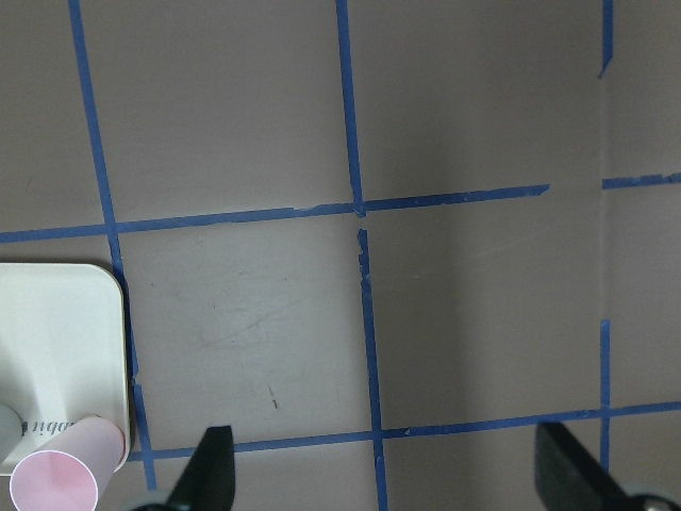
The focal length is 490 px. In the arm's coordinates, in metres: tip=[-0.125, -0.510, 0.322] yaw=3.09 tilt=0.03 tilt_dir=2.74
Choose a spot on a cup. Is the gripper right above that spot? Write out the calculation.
Cup: pixel (67, 473)
Going straight down, the gripper lands at: (349, 275)
Gap right in the picture: about -0.264 m
Gap up in the picture: about -0.169 m
Picture right, in the arm's axes = (cos(yaw), sin(yaw)) = (cos(3.09), sin(3.09)) = (-0.999, 0.052)
Picture up, in the arm's axes = (-sin(yaw), cos(yaw)) = (-0.052, -0.999)
Move = gap right * picture right + gap up * picture up = -0.264 * (-0.999, 0.052) + (-0.169) * (-0.052, -0.999) = (0.273, 0.155) m
Goal = tip + move = (-0.125, -0.510) + (0.273, 0.155) = (0.148, -0.355) m
Length of the move = sqrt(0.273^2 + 0.155^2) = 0.314 m
Lined up (within 0.02 m)? 0.314 >= 0.02, so no
